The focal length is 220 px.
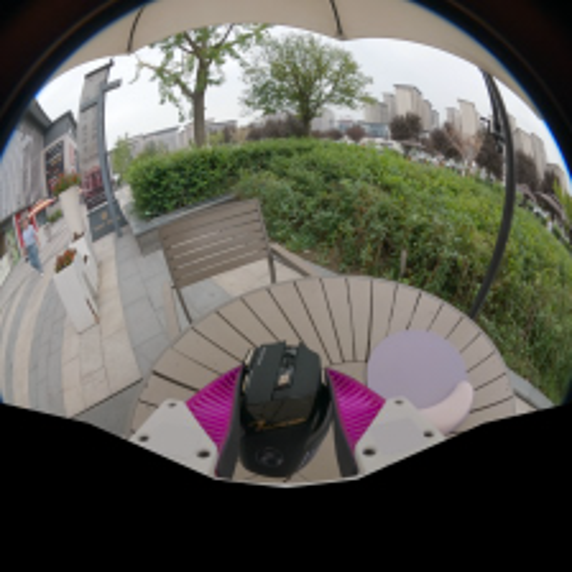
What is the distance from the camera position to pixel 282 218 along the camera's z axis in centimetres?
237.6

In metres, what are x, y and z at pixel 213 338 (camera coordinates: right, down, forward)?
(-0.158, 0.115, 0.457)

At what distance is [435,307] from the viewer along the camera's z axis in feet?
1.589

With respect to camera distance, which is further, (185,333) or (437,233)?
(437,233)

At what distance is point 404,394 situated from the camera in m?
0.315

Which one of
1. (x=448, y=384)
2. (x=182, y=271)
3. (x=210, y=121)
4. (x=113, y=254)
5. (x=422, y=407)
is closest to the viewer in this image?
(x=422, y=407)

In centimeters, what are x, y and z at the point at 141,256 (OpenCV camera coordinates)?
(-197.5, -39.0, 257.3)

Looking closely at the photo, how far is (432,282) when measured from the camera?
4.512 feet

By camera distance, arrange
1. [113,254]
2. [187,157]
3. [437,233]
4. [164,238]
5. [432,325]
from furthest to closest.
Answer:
[113,254], [187,157], [437,233], [164,238], [432,325]

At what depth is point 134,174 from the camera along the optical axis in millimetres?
2267

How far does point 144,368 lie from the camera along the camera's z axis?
122.2 centimetres

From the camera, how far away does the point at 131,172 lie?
2280mm

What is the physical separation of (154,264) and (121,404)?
182.1cm

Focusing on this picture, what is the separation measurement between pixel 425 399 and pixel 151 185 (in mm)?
3374

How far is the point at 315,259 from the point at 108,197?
4.066 m

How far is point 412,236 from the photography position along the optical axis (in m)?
1.482

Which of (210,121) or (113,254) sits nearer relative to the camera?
(113,254)

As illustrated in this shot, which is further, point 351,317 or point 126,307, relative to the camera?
point 126,307

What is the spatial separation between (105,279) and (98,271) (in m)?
0.459

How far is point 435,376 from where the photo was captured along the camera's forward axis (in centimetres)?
32.9

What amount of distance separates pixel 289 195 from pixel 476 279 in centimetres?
193.2

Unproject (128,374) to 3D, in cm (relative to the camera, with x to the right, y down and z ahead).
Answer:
(-109.9, 62.1, 117.0)

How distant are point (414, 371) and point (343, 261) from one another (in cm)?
169.7
